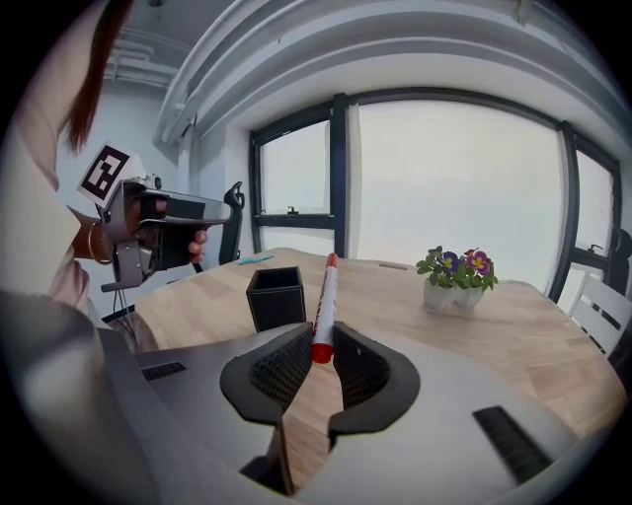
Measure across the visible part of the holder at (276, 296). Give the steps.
True size ≈ 8.6 cm
Opposite edges: (248, 303), (304, 292)
Size in pixels = √((304 - 248)² + (303 - 292)²) = 57 px
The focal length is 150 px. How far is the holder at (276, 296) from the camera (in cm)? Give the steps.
Distance = focal length × true size / size in pixels = 150 × 8.6 / 57 = 22.6 cm
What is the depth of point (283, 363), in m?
0.07
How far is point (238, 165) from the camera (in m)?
1.12
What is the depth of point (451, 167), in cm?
62.4
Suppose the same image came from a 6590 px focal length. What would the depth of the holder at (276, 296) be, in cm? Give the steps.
Distance = focal length × true size / size in pixels = 6590 × 8.6 / 57 = 994.3 cm
